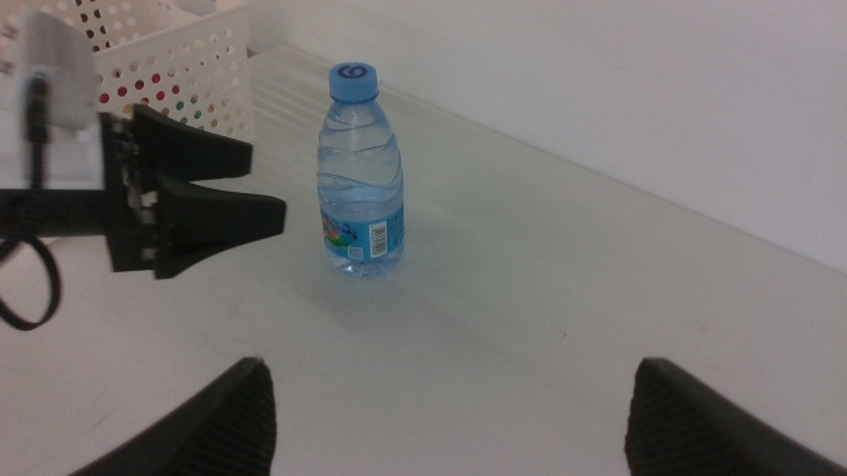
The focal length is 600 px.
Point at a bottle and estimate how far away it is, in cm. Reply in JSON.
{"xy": [360, 167], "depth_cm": 41.2}
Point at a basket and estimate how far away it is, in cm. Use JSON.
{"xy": [168, 52], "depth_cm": 50.6}
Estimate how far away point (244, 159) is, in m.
0.404
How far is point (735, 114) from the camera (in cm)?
49.8
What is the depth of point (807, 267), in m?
0.508
